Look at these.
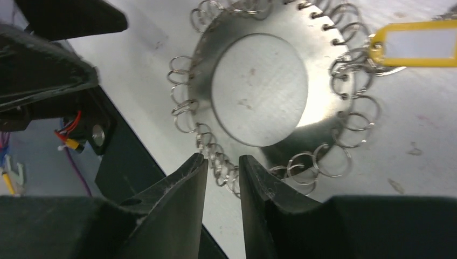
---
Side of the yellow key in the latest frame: right.
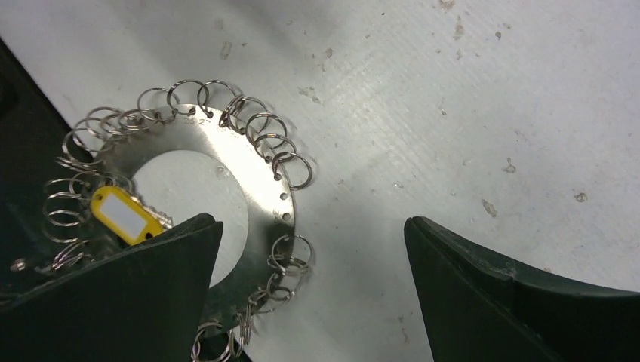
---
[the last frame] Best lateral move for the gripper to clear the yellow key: right.
